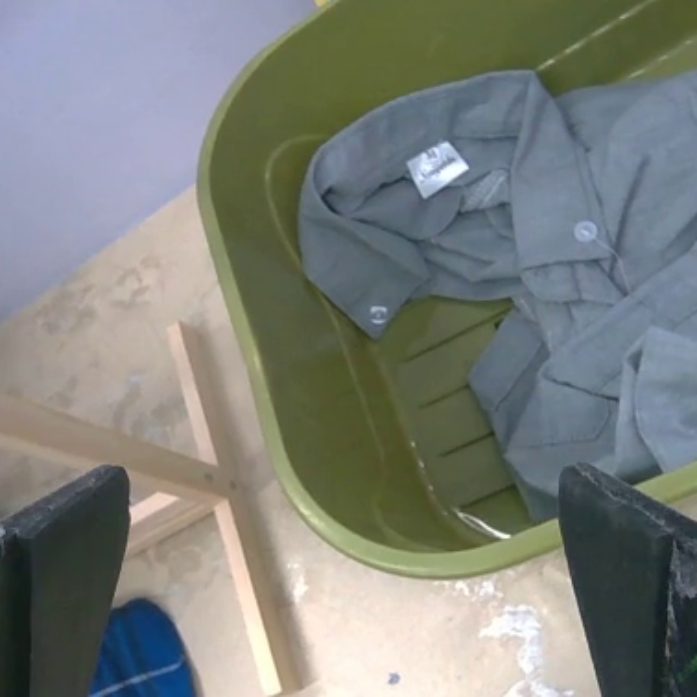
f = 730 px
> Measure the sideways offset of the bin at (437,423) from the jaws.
Maybe 5.3 cm to the right.
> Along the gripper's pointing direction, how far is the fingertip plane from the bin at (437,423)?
Roughly 17.0 cm ahead of the tips.
